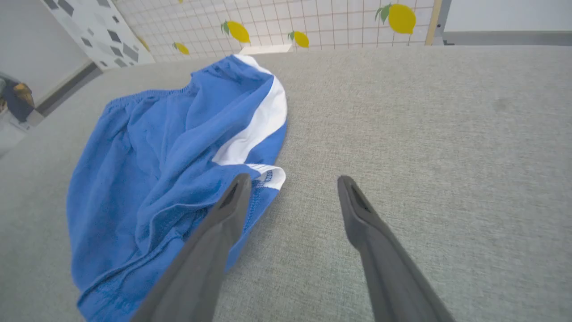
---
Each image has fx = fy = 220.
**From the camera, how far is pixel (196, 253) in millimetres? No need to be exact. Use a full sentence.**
The camera is separated from pixel (196, 253) by 66 millimetres.

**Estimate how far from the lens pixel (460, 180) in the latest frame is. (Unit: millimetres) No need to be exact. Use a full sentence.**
The camera is separated from pixel (460, 180) in the latest frame by 159 millimetres.

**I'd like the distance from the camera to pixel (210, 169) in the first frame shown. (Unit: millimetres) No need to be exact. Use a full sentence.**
Pixel (210, 169) in the first frame shown appears at a camera distance of 182 millimetres.

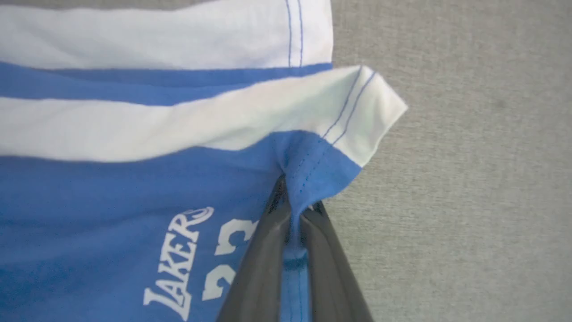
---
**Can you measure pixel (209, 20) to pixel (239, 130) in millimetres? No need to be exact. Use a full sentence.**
Measured in 3D, the distance from pixel (209, 20) to pixel (239, 130) is 46 millimetres.

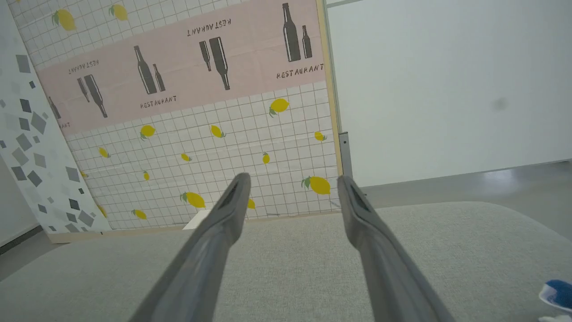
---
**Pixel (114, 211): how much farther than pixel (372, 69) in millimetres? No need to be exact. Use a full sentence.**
In this image, pixel (114, 211) is behind pixel (372, 69) by roughly 207 millimetres.

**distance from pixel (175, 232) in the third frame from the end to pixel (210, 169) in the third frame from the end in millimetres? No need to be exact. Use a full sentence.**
The real-world distance between pixel (175, 232) in the third frame from the end and pixel (210, 169) in the third frame from the end is approximately 53 millimetres.

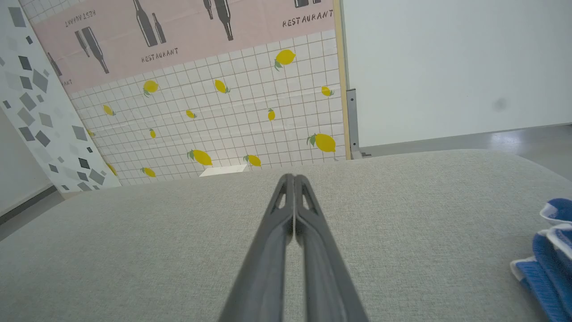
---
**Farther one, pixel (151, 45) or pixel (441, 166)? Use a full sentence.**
Comparing pixel (151, 45) with pixel (441, 166), the object at greater depth is pixel (151, 45).

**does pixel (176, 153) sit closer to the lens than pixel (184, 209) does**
no

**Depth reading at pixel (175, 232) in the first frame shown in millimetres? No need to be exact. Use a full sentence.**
The depth at pixel (175, 232) in the first frame shown is 157 millimetres.

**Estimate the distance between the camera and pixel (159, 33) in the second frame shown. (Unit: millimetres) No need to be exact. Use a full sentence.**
Measured from the camera, pixel (159, 33) in the second frame shown is 87 millimetres away.

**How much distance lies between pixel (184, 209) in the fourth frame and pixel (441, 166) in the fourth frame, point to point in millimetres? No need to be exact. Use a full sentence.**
In the real scene, pixel (184, 209) in the fourth frame and pixel (441, 166) in the fourth frame are separated by 437 millimetres, point to point.

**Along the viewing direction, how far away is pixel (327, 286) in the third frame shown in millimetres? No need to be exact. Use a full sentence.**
The image puts pixel (327, 286) in the third frame shown at a depth of 277 millimetres.

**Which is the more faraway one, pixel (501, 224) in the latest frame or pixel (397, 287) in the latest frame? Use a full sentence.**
Given pixel (501, 224) in the latest frame and pixel (397, 287) in the latest frame, the farther one from the lens is pixel (501, 224) in the latest frame.

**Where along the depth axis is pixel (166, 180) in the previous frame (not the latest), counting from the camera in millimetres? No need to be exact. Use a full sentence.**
From where the picture was taken, pixel (166, 180) in the previous frame (not the latest) is about 1020 millimetres away.

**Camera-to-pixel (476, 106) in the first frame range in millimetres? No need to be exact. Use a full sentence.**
Pixel (476, 106) in the first frame has a depth from the camera of 198 millimetres.

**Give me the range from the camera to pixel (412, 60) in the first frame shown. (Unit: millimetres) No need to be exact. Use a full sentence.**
The depth at pixel (412, 60) in the first frame shown is 266 millimetres.

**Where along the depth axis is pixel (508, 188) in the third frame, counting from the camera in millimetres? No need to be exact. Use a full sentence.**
From where the picture was taken, pixel (508, 188) in the third frame is about 973 millimetres away.

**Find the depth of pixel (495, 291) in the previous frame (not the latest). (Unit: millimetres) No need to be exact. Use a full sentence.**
Pixel (495, 291) in the previous frame (not the latest) sits 234 millimetres from the camera.

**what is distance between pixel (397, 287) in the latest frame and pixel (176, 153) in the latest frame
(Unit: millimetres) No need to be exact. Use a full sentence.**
Taking depth into account, pixel (397, 287) in the latest frame and pixel (176, 153) in the latest frame are 1089 millimetres apart.

